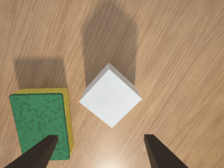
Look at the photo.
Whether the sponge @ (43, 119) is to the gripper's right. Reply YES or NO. NO
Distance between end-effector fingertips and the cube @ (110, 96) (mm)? 66 millimetres
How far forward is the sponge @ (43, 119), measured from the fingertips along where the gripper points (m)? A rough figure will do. 0.09 metres
